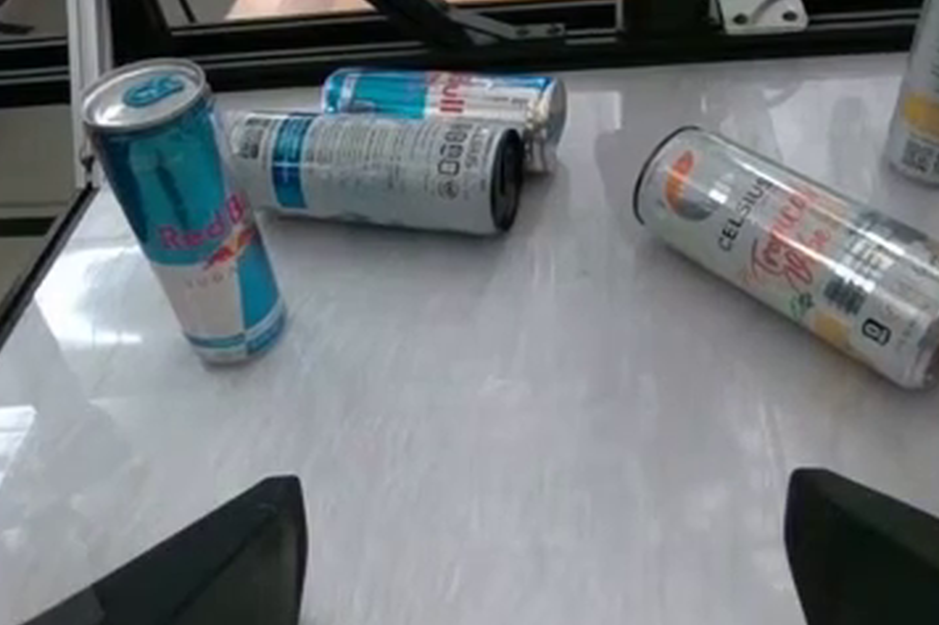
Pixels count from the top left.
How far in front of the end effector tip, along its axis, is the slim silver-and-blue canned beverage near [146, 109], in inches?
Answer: around 9.9 in
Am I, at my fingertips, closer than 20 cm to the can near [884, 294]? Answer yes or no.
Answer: no
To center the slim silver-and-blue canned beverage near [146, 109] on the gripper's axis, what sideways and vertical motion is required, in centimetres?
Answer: left 13.4 cm / up 3.6 cm
